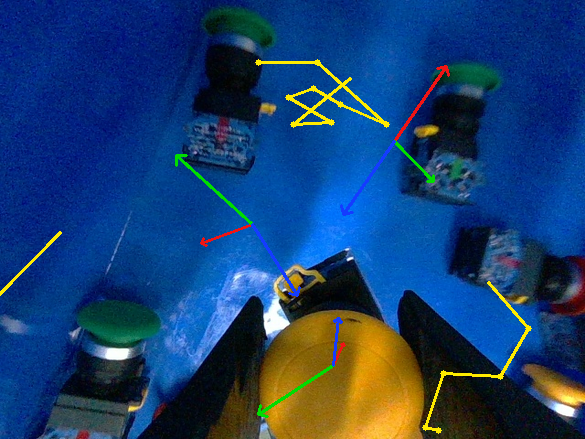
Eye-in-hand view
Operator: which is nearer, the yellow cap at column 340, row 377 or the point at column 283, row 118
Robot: yellow cap at column 340, row 377
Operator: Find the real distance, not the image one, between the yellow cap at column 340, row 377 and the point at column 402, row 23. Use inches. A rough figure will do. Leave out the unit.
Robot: 9
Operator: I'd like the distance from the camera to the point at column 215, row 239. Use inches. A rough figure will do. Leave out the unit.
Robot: 8
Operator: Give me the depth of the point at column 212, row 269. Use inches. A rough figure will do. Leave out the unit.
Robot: 8
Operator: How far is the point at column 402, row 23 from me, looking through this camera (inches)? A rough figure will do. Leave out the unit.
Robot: 9
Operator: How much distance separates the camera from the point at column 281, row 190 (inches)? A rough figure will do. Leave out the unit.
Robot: 8
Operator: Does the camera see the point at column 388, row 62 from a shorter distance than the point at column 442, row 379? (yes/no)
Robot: no
